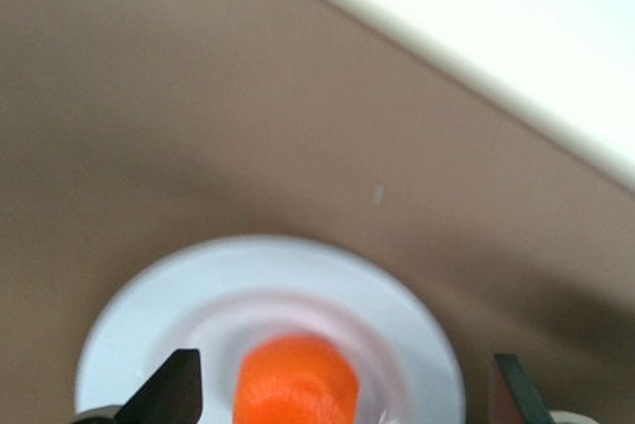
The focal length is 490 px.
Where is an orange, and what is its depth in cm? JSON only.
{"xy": [294, 405], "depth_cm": 25.5}
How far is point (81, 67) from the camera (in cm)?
26.2
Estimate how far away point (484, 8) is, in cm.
25.8
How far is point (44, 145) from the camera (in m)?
0.270
